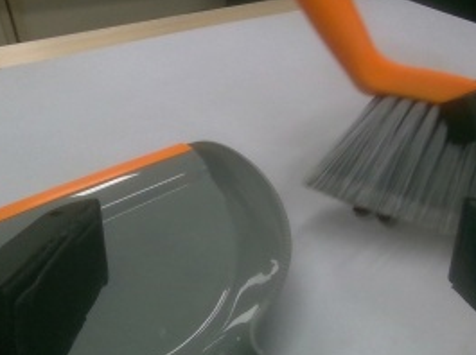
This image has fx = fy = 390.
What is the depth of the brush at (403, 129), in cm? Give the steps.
Physical size ≈ 7.9 cm
Endpoints: (356, 207), (438, 72)
Size in pixels = √((438 - 356)² + (207 - 72)²) = 158 px
Depth = focal length × physical size / size in pixels = 390 × 7.9 / 158 = 19.5 cm
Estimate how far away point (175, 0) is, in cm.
156.6
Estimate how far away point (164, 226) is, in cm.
21.4
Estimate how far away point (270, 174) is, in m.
0.259
